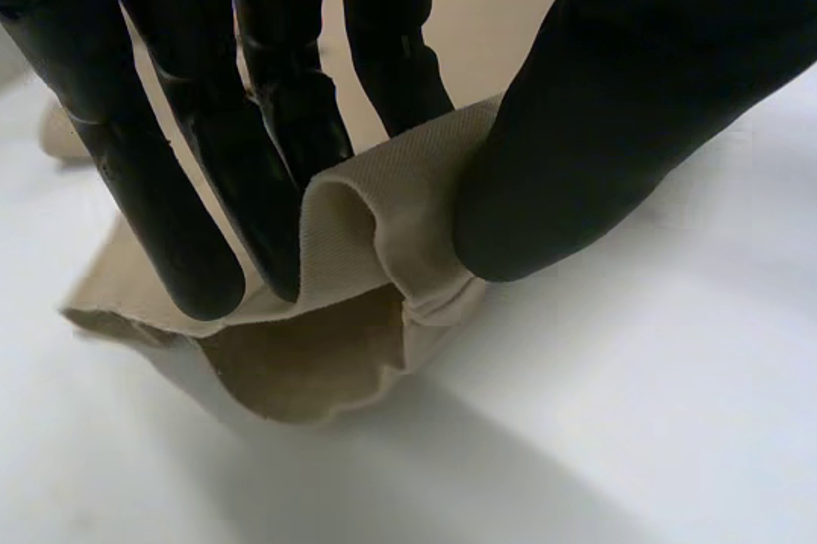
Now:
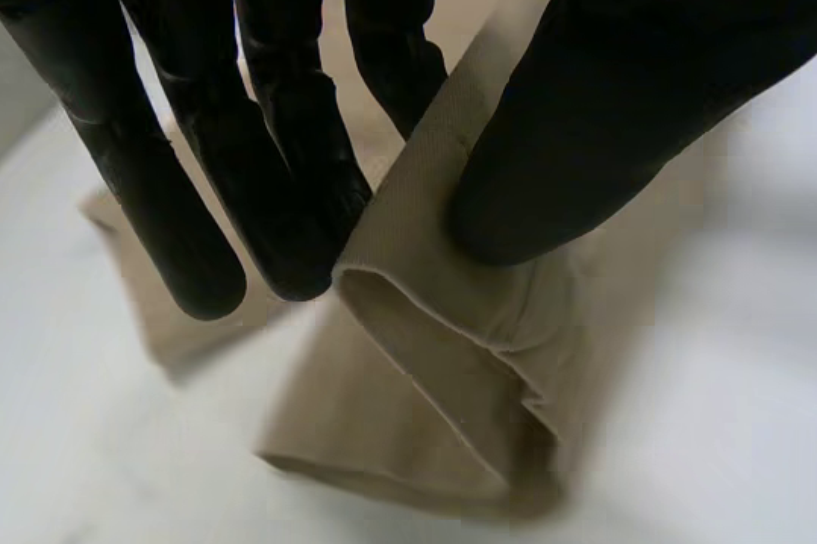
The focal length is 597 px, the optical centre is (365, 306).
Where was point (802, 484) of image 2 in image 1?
out of view
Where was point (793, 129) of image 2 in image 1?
out of view
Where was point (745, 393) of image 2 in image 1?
out of view
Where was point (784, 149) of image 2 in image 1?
out of view
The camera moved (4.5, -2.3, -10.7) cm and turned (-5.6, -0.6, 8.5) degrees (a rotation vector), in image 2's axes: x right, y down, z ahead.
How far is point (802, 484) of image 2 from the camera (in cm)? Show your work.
In image 1: out of view, so can't triangulate
Depth ≈ 19.6 cm
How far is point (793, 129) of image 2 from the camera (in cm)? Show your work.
In image 1: out of view, so can't triangulate
Depth ≈ 26.5 cm
